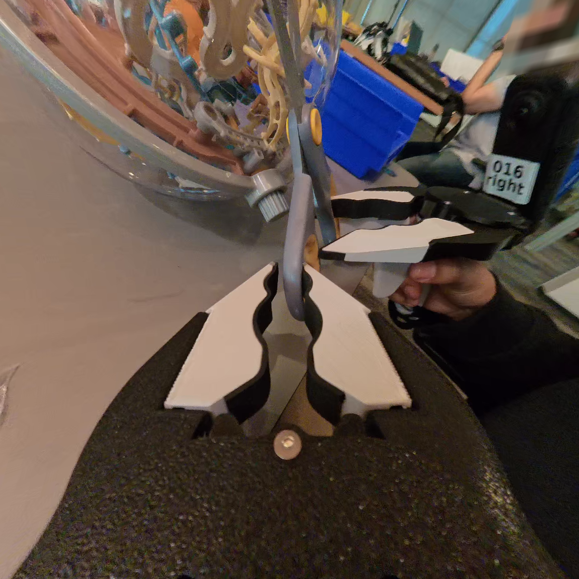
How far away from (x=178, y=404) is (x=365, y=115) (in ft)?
1.374

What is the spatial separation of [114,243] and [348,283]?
0.198m

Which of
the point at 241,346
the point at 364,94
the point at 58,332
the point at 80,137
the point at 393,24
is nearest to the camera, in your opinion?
the point at 241,346

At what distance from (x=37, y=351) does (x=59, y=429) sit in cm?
4.1

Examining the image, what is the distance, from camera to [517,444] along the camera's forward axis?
0.181 meters

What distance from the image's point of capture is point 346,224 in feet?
0.698

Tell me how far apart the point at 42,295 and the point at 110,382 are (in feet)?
0.212

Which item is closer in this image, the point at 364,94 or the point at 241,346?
the point at 241,346

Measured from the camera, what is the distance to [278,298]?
19.9 cm

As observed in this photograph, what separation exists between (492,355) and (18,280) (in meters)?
0.396

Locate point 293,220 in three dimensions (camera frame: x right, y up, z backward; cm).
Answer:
(0.2, 3.6, -12.6)

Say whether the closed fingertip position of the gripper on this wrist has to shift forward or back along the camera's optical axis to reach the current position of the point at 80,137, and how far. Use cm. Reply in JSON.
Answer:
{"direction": "forward", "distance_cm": 5.9}

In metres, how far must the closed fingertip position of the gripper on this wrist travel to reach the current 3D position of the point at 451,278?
0.135

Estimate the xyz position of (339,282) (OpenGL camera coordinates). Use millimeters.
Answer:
(50, 7, -240)

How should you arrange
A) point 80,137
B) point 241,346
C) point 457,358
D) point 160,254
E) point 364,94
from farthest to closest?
point 364,94, point 457,358, point 80,137, point 160,254, point 241,346

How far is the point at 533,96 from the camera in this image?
0.484 feet

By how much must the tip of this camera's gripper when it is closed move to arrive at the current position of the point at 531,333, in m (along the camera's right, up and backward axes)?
(0.246, -0.059, -0.094)

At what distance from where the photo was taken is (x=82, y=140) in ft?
0.689

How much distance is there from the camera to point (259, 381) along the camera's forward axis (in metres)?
0.070

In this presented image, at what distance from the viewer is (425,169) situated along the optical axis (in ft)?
4.897

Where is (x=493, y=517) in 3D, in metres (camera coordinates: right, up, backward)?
(0.038, -0.042, -0.045)

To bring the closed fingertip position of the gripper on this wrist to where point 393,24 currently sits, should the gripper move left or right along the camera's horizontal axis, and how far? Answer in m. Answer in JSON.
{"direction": "right", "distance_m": 2.113}

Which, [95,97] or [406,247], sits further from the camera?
[406,247]

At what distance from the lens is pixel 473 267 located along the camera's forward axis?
199 millimetres

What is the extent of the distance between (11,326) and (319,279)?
0.157 metres

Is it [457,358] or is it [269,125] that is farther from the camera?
[457,358]

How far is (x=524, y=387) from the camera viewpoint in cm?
25.7
